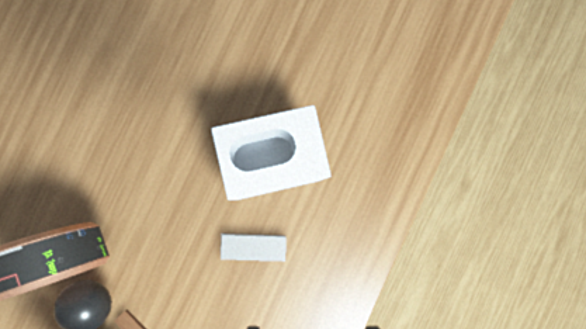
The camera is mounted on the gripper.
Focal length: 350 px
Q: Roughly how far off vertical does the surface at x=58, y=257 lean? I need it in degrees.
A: 48
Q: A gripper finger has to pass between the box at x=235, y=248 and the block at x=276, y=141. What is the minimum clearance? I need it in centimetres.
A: 3.1
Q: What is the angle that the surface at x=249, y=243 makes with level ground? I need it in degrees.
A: 1
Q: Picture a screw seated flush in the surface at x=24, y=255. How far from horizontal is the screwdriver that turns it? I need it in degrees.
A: 71
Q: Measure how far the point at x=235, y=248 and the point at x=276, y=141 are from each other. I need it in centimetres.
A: 10.0
